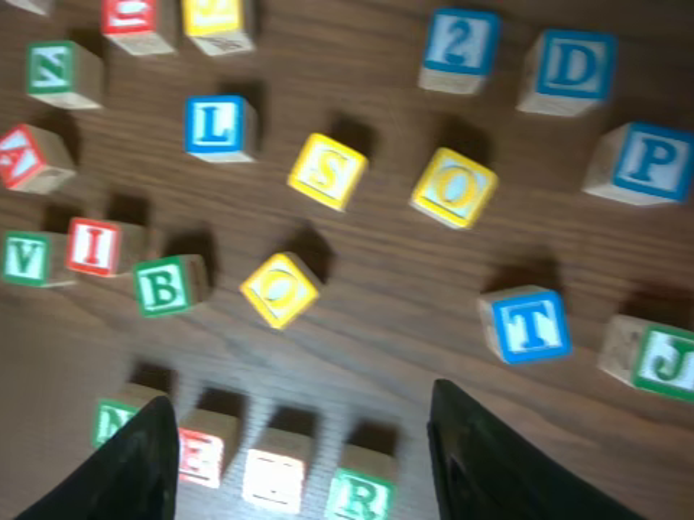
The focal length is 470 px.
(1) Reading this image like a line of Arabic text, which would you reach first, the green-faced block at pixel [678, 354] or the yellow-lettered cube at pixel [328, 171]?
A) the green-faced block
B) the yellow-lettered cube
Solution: A
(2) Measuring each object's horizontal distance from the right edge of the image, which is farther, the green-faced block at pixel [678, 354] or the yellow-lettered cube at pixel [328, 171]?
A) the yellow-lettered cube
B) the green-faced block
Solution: A
